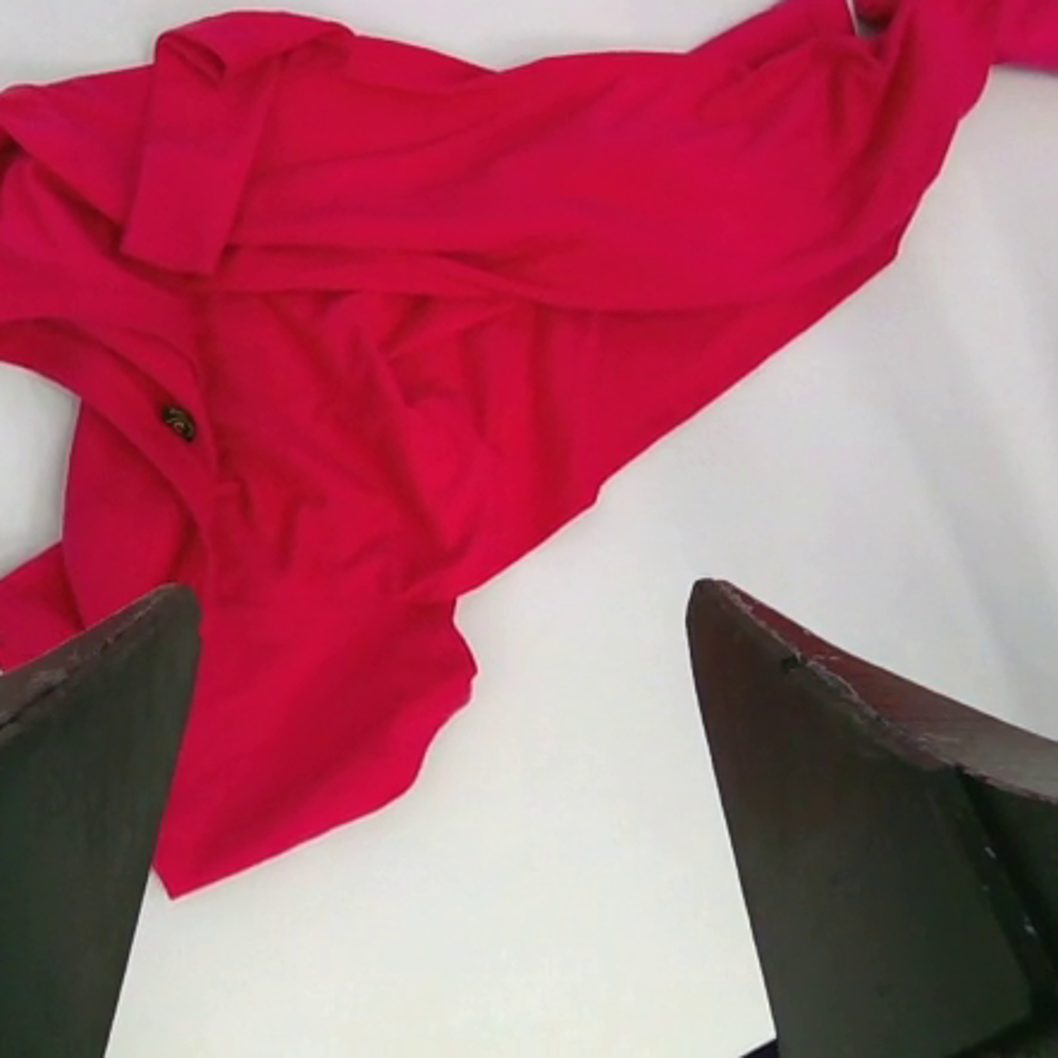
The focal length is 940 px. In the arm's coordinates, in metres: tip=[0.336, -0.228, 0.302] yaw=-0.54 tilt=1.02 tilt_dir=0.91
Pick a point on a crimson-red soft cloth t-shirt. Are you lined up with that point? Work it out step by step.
Crimson-red soft cloth t-shirt: pixel (366, 299)
Going straight down, the gripper lands at: (337, 609)
Offset right in the picture: about 0.012 m
Offset up in the picture: about 0.144 m
Picture right, in the arm's axes = (cos(yaw), sin(yaw)) = (cos(-0.54), sin(-0.54)) = (0.858, -0.514)
Picture up, in the arm's axes = (-sin(yaw), cos(yaw)) = (0.514, 0.858)
Move = offset right * picture right + offset up * picture up = 0.012 * (0.858, -0.514) + 0.144 * (0.514, 0.858) = (0.084, 0.117) m
Target = tip + move = (0.336, -0.228) + (0.084, 0.117) = (0.420, -0.111) m
Length of the move = sqrt(0.084^2 + 0.117^2) = 0.144 m
Lined up (within 0.02 m)? 0.144 >= 0.02, so no
